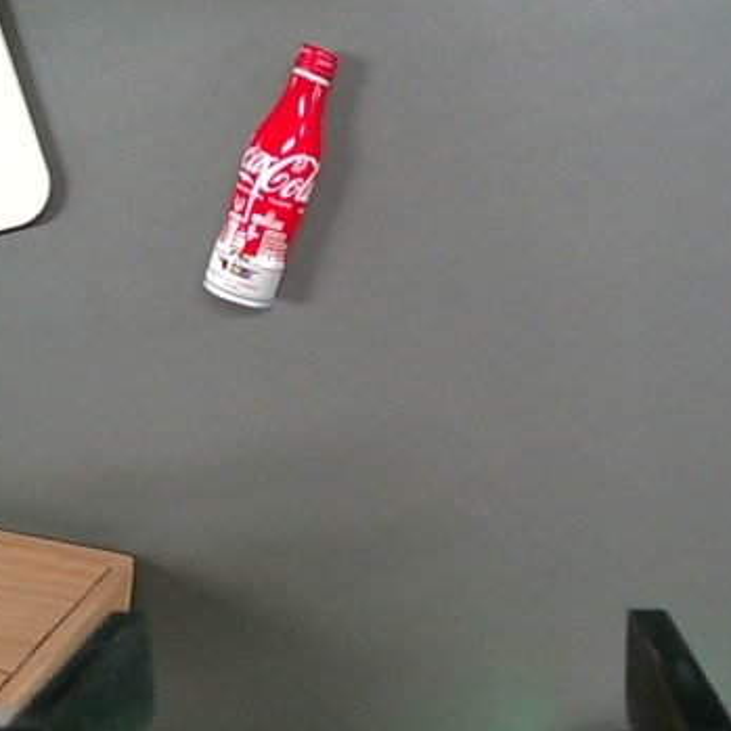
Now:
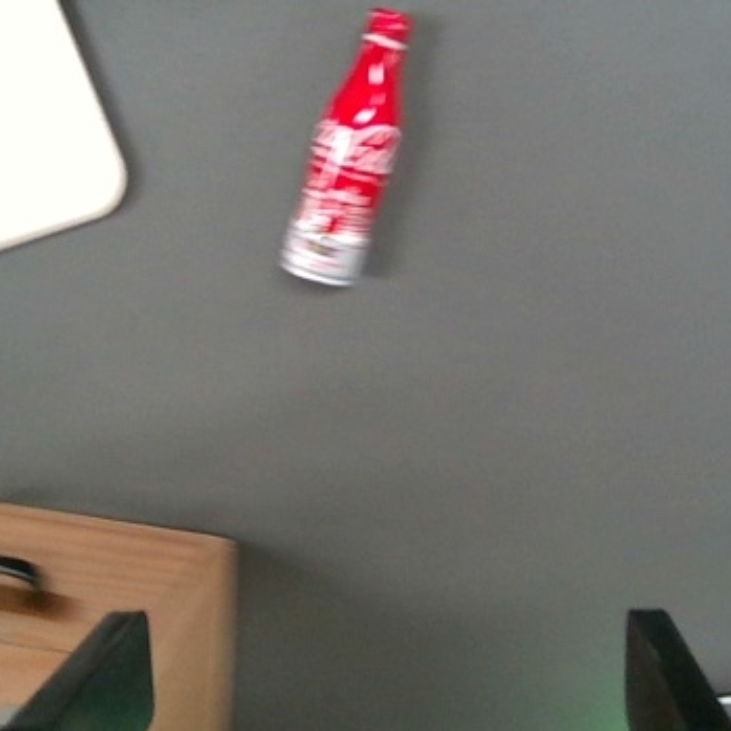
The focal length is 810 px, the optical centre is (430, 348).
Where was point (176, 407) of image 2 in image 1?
[88, 421]
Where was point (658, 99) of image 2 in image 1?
[570, 148]
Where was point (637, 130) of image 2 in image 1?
[550, 176]
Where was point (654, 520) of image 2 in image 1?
[556, 555]
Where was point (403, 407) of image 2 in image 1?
[314, 431]
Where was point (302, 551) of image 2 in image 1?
[207, 573]
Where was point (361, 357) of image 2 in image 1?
[275, 380]
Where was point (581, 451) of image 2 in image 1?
[487, 483]
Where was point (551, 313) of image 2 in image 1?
[463, 346]
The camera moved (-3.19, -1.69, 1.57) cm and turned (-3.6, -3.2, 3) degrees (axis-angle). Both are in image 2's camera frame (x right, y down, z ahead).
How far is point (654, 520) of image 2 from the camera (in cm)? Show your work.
In image 1: (556, 555)
Lens distortion: small
Corrected for the turn = (556, 555) rotated by (3.6, 3.2, -3) degrees = (610, 495)
Parallax in x = 610 - 654 = -44 px
Pixels from centre = 610 - 430 = 180 px
Depth = (focal length × move right - pixels from centre × move ahead) / parallax = (810 × (-3.19) - 180 × 1.57) / (-44) = (-2583.9 - 282.6) / (-44) = -2866.5 / (-44) = 65.1 cm
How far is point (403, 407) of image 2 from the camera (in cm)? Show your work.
In image 1: (314, 431)
Lens distortion: small
Corrected for the turn = (314, 431) rotated by (3.6, 3.2, -3) degrees = (363, 384)
Parallax in x = 363 - 403 = -40 px
Pixels from centre = 363 - 430 = -67 px
Depth = (focal length × move right - pixels from centre × move ahead) / parallax = (810 × (-3.19) - (-67) × 1.57) / (-40) = (-2583.9 - (-105.19)) / (-40) = -2478.71 / (-40) = 62.0 cm
